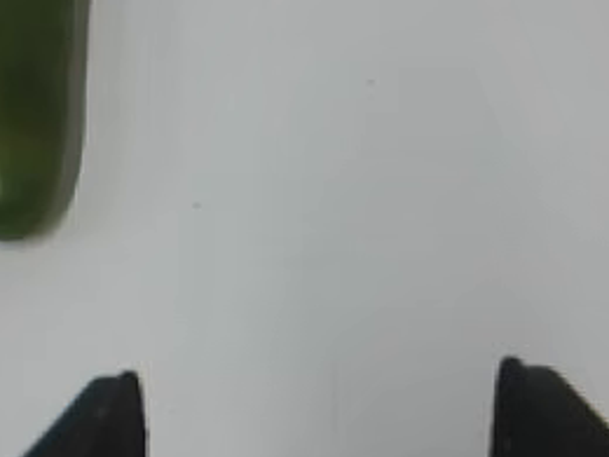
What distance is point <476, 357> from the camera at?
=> 37.3 centimeters
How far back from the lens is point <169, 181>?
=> 41.1 centimeters
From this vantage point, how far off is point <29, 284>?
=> 38.6 centimeters
